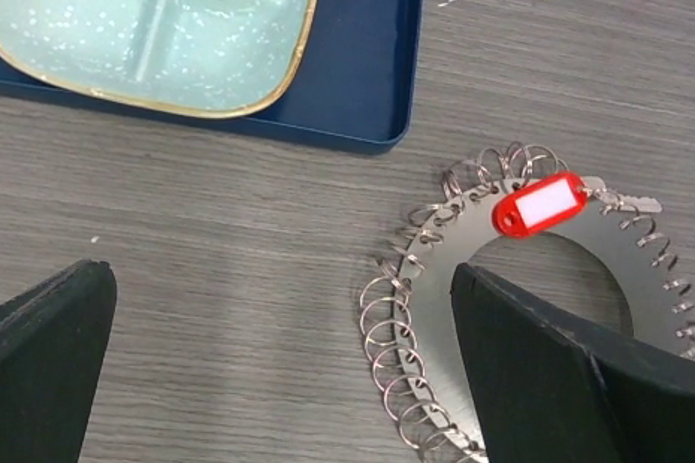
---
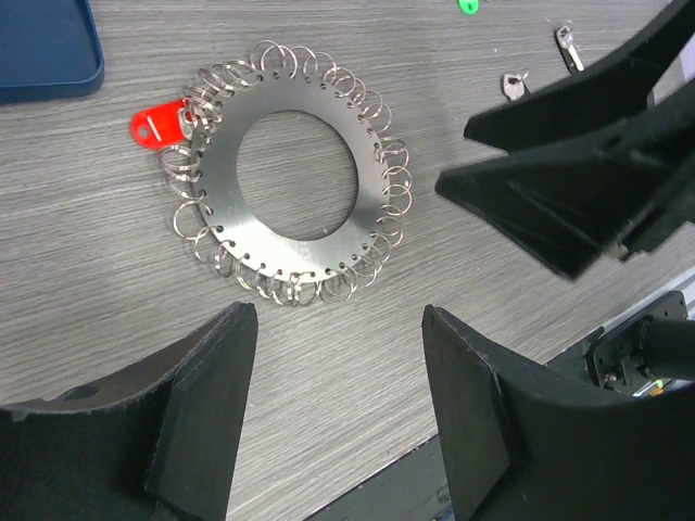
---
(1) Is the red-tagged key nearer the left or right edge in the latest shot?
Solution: left
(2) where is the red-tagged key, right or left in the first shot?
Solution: right
